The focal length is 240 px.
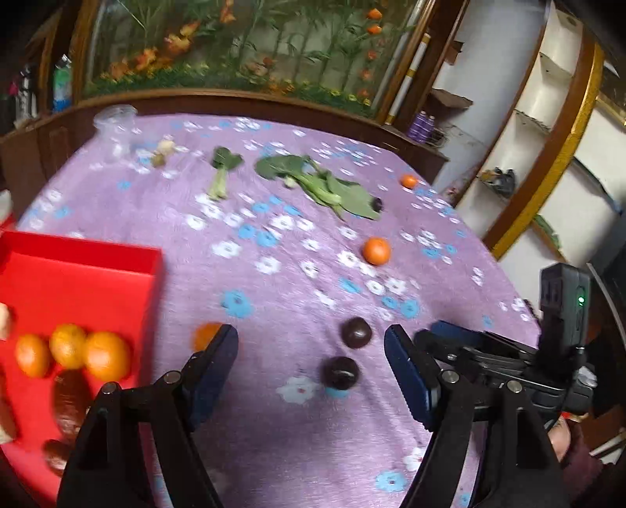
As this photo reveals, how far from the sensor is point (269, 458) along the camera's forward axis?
117 mm

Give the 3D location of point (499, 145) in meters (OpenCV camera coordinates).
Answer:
(1.080, -0.683, 0.945)

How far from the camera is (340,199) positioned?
0.328m

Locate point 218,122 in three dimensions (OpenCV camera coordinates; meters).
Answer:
(-0.229, -0.345, 0.482)

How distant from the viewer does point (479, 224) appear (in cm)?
123.2

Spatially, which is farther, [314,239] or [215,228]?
[314,239]

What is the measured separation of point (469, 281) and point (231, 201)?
0.380 metres

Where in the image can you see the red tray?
(78, 274)

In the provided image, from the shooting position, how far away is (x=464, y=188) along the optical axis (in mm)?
1215

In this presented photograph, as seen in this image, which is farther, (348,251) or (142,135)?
(142,135)

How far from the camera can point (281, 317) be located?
0.197 metres

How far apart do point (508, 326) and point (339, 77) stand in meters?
1.436

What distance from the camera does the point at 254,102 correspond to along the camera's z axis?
3.231 feet

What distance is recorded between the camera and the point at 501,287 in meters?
0.364

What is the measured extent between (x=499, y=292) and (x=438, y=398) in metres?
0.423

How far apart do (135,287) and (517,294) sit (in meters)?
0.629

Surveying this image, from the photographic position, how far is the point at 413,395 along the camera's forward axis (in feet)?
0.239

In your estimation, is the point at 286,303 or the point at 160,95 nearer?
the point at 286,303
